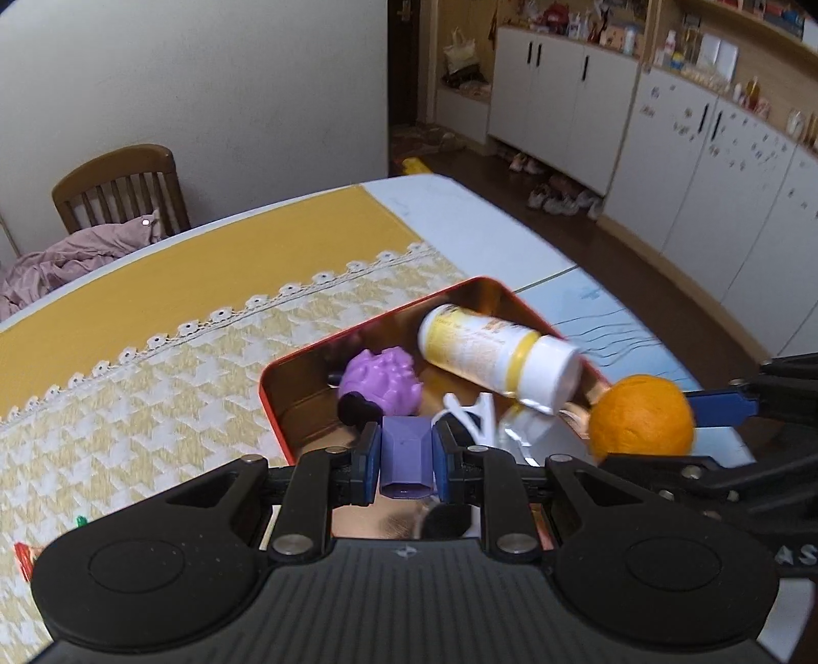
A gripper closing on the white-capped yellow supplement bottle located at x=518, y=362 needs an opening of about 43 mm.
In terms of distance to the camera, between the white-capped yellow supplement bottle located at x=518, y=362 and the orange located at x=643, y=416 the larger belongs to the white-capped yellow supplement bottle.
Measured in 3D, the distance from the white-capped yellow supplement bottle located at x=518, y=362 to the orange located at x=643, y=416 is 91 mm.
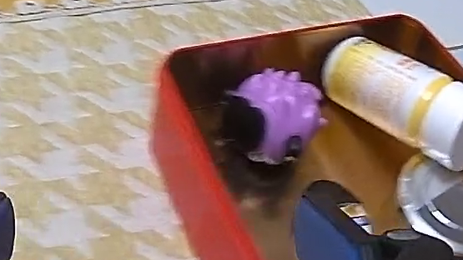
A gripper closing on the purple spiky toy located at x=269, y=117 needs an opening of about 50 mm.
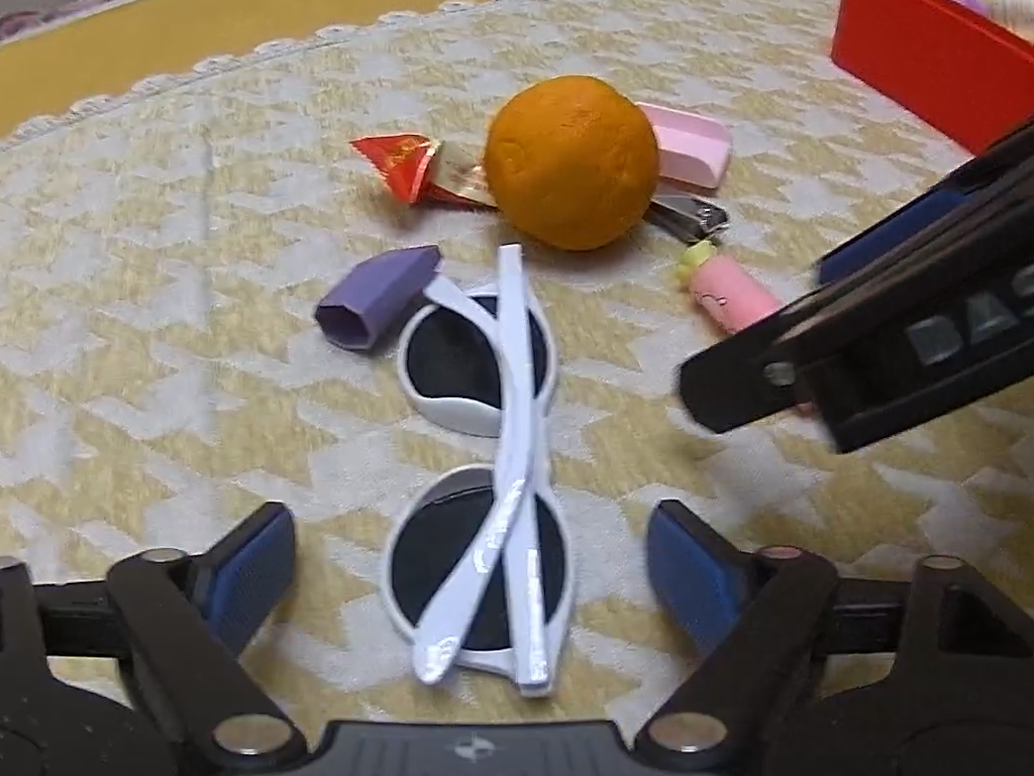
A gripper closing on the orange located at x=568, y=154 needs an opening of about 51 mm.
